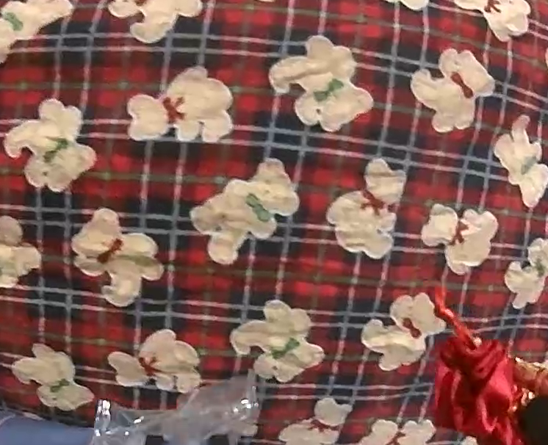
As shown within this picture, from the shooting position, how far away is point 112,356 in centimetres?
34.2

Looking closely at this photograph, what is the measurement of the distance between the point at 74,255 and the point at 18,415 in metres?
0.176

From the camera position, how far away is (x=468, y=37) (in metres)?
0.337

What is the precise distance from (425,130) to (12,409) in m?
0.448

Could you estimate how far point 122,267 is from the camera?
0.333 meters

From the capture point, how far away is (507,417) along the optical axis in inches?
5.63

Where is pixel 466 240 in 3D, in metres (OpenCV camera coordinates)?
(0.167, 0.007, 0.366)

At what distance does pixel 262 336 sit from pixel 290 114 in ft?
0.575

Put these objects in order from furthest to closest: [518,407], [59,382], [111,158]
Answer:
[59,382] > [111,158] > [518,407]

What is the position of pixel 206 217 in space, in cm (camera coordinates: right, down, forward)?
(-5.0, -0.4, 33.1)

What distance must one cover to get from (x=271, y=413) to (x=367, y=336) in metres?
0.109

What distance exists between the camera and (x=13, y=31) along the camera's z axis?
0.299 meters

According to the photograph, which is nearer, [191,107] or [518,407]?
[518,407]

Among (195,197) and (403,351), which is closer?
(195,197)

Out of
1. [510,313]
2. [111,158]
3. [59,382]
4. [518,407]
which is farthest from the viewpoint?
[510,313]

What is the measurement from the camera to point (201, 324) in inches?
13.63

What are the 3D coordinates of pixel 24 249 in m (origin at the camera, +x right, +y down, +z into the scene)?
(-0.198, 0.014, 0.321)

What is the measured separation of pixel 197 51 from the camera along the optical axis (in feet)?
1.046

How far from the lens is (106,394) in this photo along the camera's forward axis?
0.350 metres

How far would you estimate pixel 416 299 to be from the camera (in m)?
0.367

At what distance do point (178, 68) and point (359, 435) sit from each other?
14.06 inches

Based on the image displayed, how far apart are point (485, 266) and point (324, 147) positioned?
178mm

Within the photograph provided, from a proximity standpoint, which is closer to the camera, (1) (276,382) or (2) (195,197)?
(2) (195,197)
